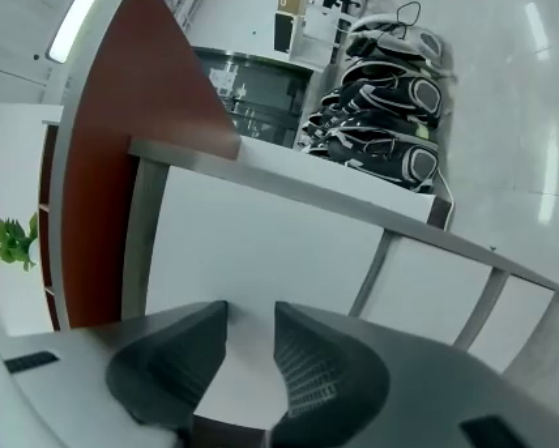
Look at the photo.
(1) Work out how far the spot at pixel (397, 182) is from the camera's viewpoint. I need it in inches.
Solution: 26 inches
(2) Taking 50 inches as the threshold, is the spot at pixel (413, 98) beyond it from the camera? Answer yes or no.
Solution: no
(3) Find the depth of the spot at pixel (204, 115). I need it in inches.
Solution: 8 inches
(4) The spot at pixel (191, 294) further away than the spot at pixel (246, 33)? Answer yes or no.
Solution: no
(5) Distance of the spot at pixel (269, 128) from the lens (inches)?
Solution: 127 inches
